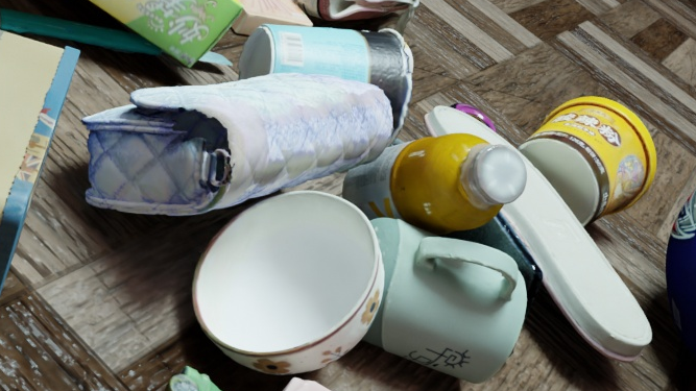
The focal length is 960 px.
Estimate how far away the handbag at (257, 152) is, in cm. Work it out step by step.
Edge pixels: (87, 160), (394, 127)
True size parallel to the image plane ≈ 20.4 cm
Apparent size = sqrt((394 - 87)^2 + (160 - 127)^2) = 309 px
Depth = focal length * true size / apparent size = 960 * 20.4 / 309 = 63.4 cm
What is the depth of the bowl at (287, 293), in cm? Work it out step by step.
Edge pixels: (191, 282), (383, 282)
True size parallel to the image plane ≈ 11.4 cm
Apparent size = 383 - 191 = 192 px
Depth = focal length * true size / apparent size = 960 * 11.4 / 192 = 57.0 cm
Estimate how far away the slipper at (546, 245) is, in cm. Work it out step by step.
Edge pixels: (449, 106), (635, 358)
True size parallel to the image plane ≈ 26.1 cm
Apparent size = sqrt((635 - 449)^2 + (358 - 106)^2) = 313 px
Depth = focal length * true size / apparent size = 960 * 26.1 / 313 = 80.1 cm
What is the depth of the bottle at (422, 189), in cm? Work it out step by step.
Edge pixels: (342, 195), (526, 168)
True size parallel to the image plane ≈ 13.0 cm
Apparent size = sqrt((526 - 342)^2 + (195 - 168)^2) = 186 px
Depth = focal length * true size / apparent size = 960 * 13.0 / 186 = 67.1 cm
